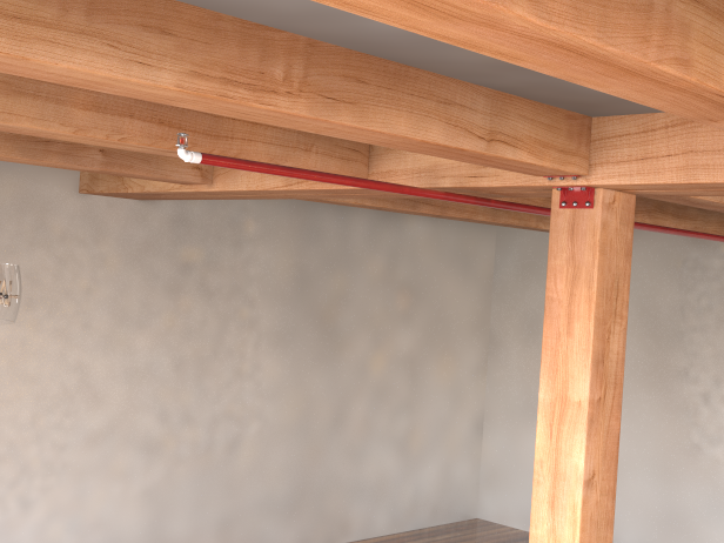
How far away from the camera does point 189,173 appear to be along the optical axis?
6701 millimetres

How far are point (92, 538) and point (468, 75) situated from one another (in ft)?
18.9

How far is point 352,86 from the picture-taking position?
3.67 m

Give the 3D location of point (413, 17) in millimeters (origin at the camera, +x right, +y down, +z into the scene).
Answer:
(102, -506, 2074)

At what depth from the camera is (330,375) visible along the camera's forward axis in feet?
32.5

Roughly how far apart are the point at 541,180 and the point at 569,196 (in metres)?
0.16

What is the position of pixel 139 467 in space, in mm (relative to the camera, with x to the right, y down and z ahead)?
(-1789, 1581, 8556)

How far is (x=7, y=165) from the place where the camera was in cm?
773

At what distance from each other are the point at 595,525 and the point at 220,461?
4.87 m

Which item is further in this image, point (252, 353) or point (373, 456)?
point (373, 456)

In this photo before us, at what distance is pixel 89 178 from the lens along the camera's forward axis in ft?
26.2

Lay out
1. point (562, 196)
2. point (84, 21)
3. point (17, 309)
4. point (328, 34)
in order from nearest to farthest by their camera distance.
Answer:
point (84, 21)
point (328, 34)
point (17, 309)
point (562, 196)

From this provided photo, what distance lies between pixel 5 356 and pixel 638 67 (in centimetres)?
639

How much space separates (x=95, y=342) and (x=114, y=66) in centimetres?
549

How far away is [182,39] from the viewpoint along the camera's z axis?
3207 mm

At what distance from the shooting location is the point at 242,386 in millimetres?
9216

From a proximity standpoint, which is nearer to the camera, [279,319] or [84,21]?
[84,21]

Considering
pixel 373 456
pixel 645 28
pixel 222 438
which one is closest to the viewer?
pixel 645 28

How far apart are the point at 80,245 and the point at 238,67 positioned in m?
5.12

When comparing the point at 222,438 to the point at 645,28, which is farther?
the point at 222,438

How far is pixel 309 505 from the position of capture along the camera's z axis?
9.79 m

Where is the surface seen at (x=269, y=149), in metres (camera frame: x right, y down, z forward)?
(-0.46, -0.61, 5.28)

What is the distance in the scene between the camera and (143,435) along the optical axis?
8574mm
